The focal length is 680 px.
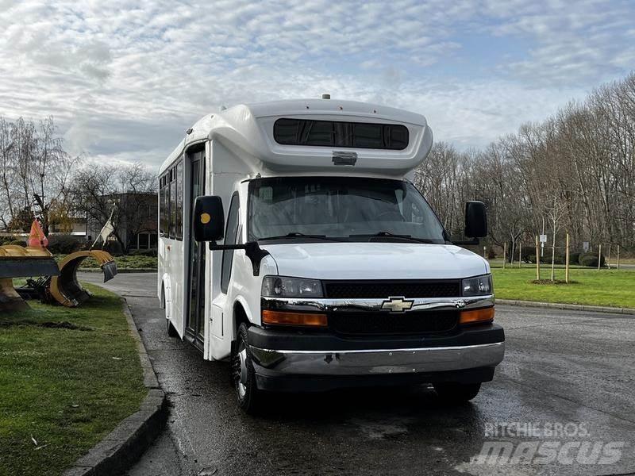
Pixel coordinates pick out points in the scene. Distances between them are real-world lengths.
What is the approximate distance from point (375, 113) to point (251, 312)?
2563 millimetres

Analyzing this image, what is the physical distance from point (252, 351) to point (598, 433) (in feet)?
9.52

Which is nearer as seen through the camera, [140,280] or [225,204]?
[225,204]

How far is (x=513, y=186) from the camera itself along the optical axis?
70562mm

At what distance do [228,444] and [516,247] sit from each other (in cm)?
6181

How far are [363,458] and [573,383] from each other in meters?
3.71

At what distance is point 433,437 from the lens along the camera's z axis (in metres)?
5.44

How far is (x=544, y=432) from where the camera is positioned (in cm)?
560

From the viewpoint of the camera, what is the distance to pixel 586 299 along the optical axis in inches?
770

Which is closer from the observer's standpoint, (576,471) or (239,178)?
(576,471)

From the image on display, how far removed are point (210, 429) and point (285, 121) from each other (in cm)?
295

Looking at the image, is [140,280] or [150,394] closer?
[150,394]

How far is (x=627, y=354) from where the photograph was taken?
386 inches

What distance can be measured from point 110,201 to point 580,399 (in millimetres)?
54068

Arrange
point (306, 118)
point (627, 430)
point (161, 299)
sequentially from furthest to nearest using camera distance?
1. point (161, 299)
2. point (306, 118)
3. point (627, 430)

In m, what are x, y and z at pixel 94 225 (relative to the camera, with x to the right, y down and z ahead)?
(-19.51, -1.08, 59.81)

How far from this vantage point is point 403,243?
6.30 metres

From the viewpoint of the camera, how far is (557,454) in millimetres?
5016

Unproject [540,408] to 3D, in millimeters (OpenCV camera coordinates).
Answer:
(2096, 1610, 6426)

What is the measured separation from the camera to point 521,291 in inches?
883

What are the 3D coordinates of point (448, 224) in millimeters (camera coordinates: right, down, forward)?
(13567, -1435, 70500)

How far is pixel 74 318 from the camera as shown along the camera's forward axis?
40.3ft

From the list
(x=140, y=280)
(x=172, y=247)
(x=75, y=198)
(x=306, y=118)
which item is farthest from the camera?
(x=75, y=198)
